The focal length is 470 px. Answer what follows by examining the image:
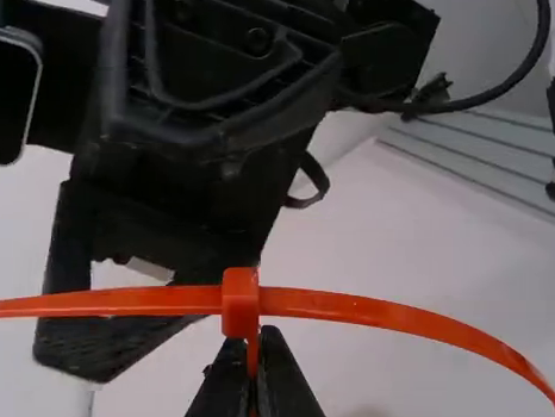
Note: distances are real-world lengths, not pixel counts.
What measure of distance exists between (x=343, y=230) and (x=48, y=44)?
2.095ft

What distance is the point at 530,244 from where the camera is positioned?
53.1cm

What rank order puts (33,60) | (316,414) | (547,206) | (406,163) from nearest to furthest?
(316,414) < (33,60) < (547,206) < (406,163)

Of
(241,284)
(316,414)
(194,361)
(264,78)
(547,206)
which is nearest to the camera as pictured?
(316,414)

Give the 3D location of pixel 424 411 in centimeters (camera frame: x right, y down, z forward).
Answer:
(13.8, 19.0, 45.2)

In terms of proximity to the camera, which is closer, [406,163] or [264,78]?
[264,78]

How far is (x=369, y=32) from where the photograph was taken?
0.729 ft

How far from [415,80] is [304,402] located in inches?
8.33

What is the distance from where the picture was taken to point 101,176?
14.6 centimetres

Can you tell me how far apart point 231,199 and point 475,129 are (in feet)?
2.134

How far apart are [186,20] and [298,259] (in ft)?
2.165

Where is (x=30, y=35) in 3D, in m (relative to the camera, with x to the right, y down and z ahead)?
(-0.081, -0.057, 0.144)

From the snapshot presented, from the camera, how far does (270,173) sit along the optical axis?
14.6cm

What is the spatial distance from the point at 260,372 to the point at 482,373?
1.443ft

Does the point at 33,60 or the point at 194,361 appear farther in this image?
the point at 194,361

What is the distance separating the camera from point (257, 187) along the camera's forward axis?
0.148 meters

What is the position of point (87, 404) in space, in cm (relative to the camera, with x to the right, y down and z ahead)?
(-31.9, 32.8, 77.5)

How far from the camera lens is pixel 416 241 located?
640 millimetres

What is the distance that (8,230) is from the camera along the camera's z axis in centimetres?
79.2

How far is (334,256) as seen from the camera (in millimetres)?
713

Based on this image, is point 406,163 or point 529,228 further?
point 406,163

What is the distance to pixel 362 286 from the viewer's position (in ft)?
2.066
